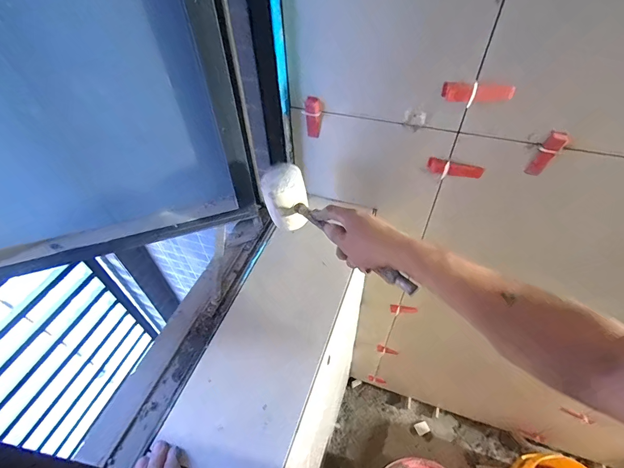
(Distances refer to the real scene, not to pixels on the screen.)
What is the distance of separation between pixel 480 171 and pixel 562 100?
0.139 metres

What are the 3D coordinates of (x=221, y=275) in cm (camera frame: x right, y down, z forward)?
(-16.3, 7.5, 59.1)

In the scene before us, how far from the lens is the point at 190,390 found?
440 mm

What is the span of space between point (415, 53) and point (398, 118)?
93 millimetres

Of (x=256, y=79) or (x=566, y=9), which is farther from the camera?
(x=256, y=79)

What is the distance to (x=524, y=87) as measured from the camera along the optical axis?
494 millimetres

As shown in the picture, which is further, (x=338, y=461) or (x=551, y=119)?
(x=338, y=461)

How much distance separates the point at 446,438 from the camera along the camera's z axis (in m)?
1.278

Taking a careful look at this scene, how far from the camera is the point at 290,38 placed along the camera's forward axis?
49.0cm

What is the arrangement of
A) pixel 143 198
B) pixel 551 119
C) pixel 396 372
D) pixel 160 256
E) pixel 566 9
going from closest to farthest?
pixel 566 9 < pixel 551 119 < pixel 143 198 < pixel 160 256 < pixel 396 372

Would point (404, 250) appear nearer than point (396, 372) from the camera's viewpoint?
Yes

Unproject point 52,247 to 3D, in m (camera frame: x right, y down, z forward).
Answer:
(-0.465, 0.024, 0.584)

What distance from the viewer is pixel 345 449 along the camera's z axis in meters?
1.268

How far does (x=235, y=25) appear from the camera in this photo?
0.495 meters

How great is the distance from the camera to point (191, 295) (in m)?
0.583

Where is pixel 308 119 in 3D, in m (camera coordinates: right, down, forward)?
(-0.006, -0.198, 0.562)

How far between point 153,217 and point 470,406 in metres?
1.407

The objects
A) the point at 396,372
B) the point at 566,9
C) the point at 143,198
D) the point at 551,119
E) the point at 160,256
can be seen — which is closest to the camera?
the point at 566,9

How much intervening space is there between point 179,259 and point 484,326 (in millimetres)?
1054

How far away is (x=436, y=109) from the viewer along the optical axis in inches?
18.90

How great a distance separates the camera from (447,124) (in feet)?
1.621

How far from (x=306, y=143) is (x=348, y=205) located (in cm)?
15.9

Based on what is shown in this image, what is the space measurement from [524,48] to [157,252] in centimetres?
119.4
